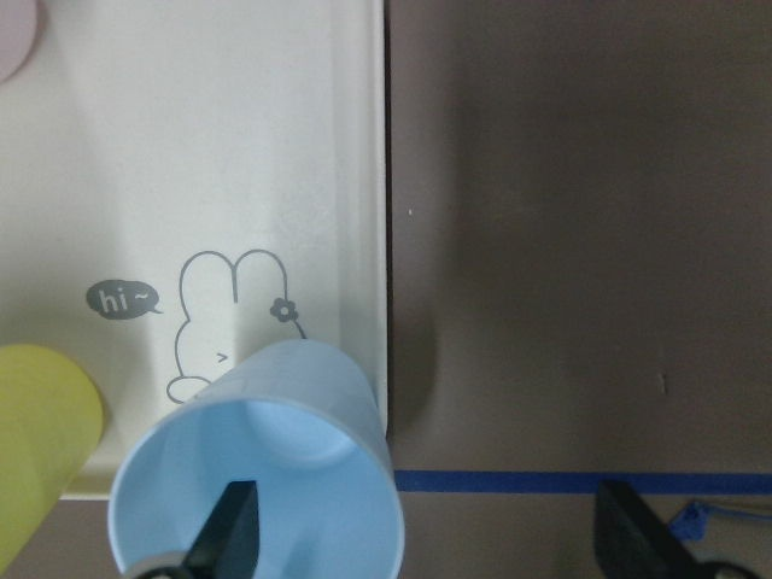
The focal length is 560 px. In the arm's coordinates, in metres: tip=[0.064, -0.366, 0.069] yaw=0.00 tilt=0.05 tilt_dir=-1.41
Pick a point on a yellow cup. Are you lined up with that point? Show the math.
Yellow cup: at (50, 401)
Spot straight below the gripper: (419, 404)
Gap right in the picture ~ -0.129 m
Gap up in the picture ~ 0.018 m
Picture right, in the arm's axes = (cos(yaw), sin(yaw)) = (cos(0.00), sin(0.00)) = (1.000, 0.000)
Picture up, in the arm's axes = (-sin(yaw), cos(yaw)) = (0.000, 1.000)
Move = gap right * picture right + gap up * picture up = -0.129 * (1.000, 0.000) + 0.018 * (0.000, 1.000) = (-0.129, 0.018) m
New position = tip + move = (0.064, -0.366) + (-0.129, 0.018) = (-0.065, -0.348) m
Distance to move = sqrt((-0.129)**2 + 0.018**2) = 0.130 m
Lined up (within 0.02 m)? 0.130 >= 0.02, so no
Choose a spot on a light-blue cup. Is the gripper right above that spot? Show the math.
Light-blue cup: at (287, 422)
Spot straight below the gripper: (419, 404)
Gap right in the picture ~ -0.054 m
Gap up in the picture ~ -0.005 m
Picture right, in the arm's axes = (cos(yaw), sin(yaw)) = (cos(0.00), sin(0.00)) = (1.000, 0.000)
Picture up, in the arm's axes = (-sin(yaw), cos(yaw)) = (0.000, 1.000)
Move = gap right * picture right + gap up * picture up = -0.054 * (1.000, 0.000) + (-0.005) * (0.000, 1.000) = (-0.054, -0.005) m
New position = tip + move = (0.064, -0.366) + (-0.054, -0.005) = (0.010, -0.371) m
Distance to move = sqrt((-0.054)**2 + (-0.005)**2) = 0.054 m
Lined up (within 0.02 m)? 0.054 >= 0.02, so no
